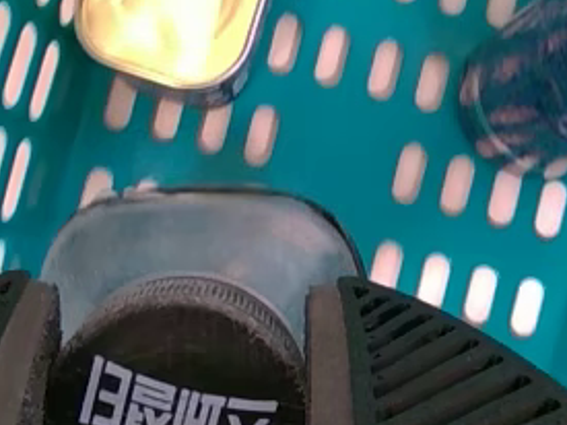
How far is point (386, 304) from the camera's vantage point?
0.388ft

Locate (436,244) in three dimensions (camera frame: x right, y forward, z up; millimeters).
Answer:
(55, 296, -12)

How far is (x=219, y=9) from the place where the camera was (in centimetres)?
24.5

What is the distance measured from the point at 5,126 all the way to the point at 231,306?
0.153 m

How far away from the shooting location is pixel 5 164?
244 millimetres

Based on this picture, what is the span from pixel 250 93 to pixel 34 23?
0.084 meters

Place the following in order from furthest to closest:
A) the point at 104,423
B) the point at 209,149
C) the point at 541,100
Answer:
the point at 209,149 → the point at 541,100 → the point at 104,423

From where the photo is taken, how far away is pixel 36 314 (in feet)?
0.362

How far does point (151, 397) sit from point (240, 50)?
15.6 cm

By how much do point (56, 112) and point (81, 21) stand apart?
40mm

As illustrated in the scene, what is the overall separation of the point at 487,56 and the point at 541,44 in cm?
4.7

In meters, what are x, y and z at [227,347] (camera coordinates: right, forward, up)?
(-0.008, 0.109, -0.018)

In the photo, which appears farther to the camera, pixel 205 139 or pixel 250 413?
pixel 205 139

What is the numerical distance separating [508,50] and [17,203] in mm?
161

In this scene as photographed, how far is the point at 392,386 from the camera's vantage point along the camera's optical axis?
10.1cm

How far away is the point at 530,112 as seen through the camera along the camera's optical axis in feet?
0.787

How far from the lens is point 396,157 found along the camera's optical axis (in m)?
0.296

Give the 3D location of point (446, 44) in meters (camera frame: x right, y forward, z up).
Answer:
(0.059, 0.299, 0.062)

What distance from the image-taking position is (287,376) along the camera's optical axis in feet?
0.358

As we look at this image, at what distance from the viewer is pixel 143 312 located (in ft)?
0.357

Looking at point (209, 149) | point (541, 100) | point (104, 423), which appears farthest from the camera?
point (209, 149)

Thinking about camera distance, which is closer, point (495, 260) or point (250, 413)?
point (250, 413)
